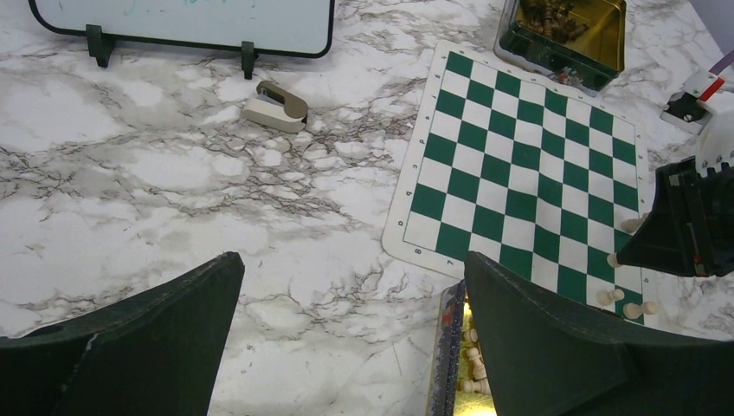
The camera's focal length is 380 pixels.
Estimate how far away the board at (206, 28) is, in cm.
38.8
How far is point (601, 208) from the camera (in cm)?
47.4
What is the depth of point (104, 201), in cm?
34.9
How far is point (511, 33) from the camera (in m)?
0.508
